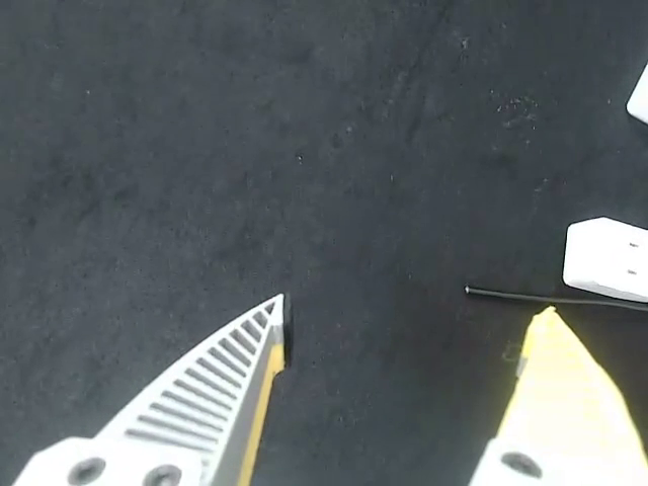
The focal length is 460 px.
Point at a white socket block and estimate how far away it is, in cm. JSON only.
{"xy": [605, 250], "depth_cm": 19.8}
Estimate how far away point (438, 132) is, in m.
0.225
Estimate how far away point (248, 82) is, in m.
0.227
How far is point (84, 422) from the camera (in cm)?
21.1
